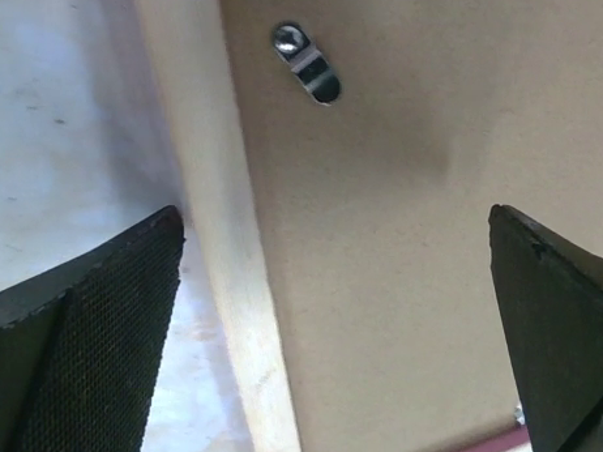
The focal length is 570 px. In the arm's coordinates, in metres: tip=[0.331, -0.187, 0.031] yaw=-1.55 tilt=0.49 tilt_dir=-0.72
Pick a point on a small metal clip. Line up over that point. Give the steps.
Small metal clip: at (293, 46)
Where the gripper would land: (317, 190)
Error right in the image ~ -0.006 m
Error up in the image ~ 0.044 m
Image right, in the arm's axes = (cos(yaw), sin(yaw)) = (cos(-1.55), sin(-1.55)) = (0.021, -1.000)
Image up, in the arm's axes = (-sin(yaw), cos(yaw)) = (1.000, 0.021)
Move = error right * image right + error up * image up = -0.006 * (0.021, -1.000) + 0.044 * (1.000, 0.021) = (0.044, 0.007) m
New position = tip + move = (0.331, -0.187) + (0.044, 0.007) = (0.375, -0.180) m
Distance to move = sqrt(0.044**2 + 0.007**2) = 0.045 m
Lined up before the move (within 0.02 m)? 0.045 >= 0.02, so no
